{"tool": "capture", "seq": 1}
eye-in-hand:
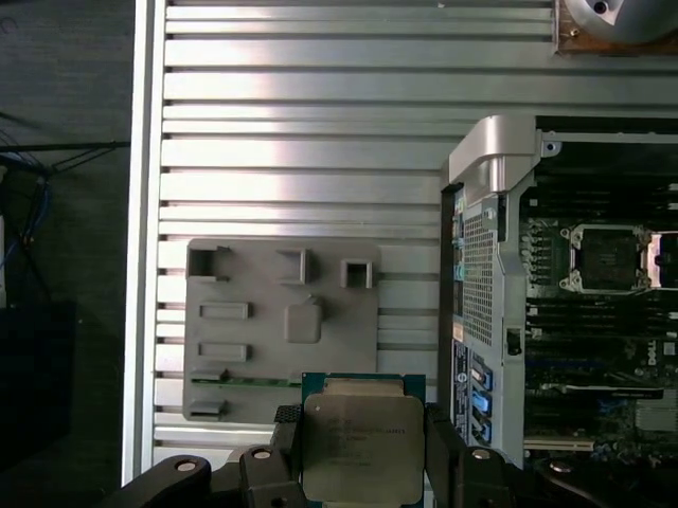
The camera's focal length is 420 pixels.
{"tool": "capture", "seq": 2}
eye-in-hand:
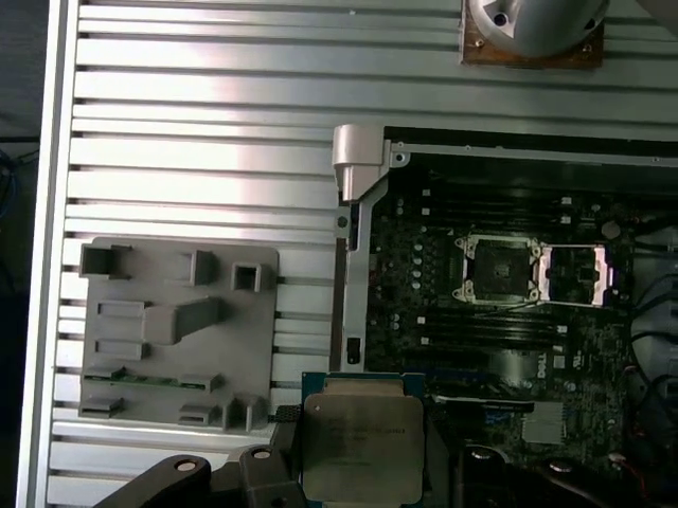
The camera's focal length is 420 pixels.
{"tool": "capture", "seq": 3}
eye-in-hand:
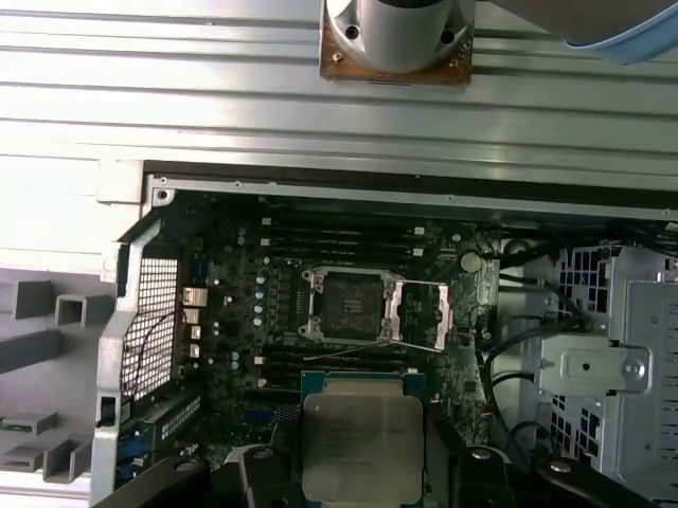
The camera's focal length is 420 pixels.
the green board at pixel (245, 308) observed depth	17 inches.
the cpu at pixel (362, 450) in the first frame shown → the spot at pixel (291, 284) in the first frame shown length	12 inches.
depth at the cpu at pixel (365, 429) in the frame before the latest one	6 inches.
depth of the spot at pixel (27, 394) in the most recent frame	17 inches.
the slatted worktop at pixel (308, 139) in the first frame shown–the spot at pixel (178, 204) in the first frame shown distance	7 inches.
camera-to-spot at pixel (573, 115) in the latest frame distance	17 inches.
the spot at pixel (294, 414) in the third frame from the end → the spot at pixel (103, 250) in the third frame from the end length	56 inches.
